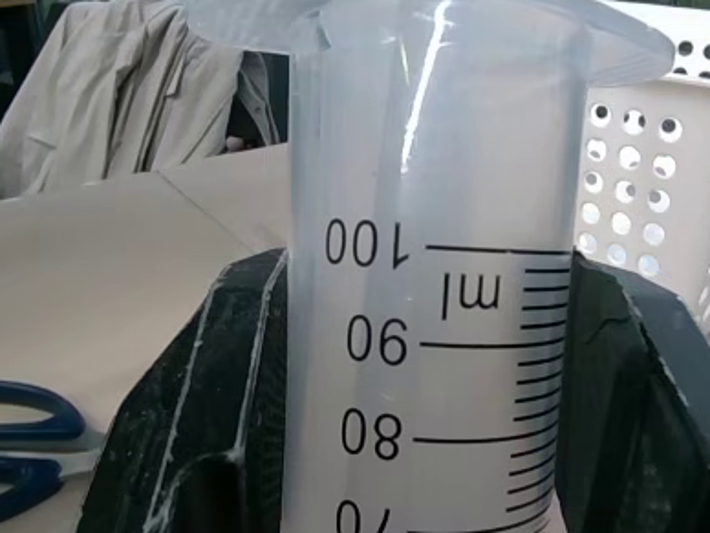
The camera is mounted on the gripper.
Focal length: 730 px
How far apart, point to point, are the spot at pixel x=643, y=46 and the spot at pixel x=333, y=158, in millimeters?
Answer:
The distance is about 39 millimeters.
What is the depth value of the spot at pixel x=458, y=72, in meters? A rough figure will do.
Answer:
Its depth is about 0.07 meters.
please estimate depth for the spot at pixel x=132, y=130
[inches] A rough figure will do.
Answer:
37 inches or so.
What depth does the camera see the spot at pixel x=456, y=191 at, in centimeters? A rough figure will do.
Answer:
The spot at pixel x=456, y=191 sits about 7 centimeters away.
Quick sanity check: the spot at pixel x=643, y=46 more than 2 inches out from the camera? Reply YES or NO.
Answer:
YES.
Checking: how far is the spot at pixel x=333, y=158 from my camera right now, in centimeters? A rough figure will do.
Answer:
The camera is 8 centimeters from the spot at pixel x=333, y=158.
